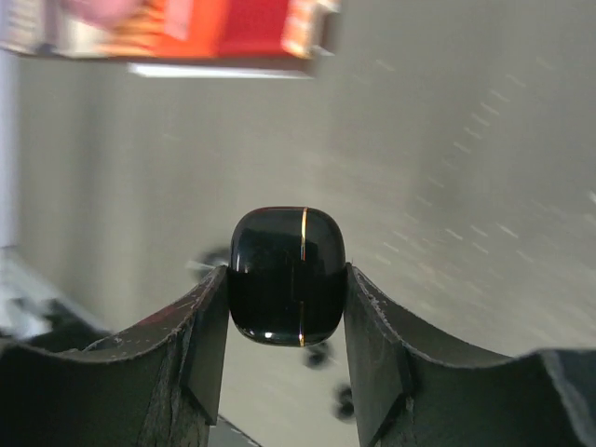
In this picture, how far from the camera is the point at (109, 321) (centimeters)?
50.5

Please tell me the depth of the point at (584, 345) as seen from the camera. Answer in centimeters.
21.8

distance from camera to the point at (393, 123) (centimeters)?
26.3

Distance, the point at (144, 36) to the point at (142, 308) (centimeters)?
31.6

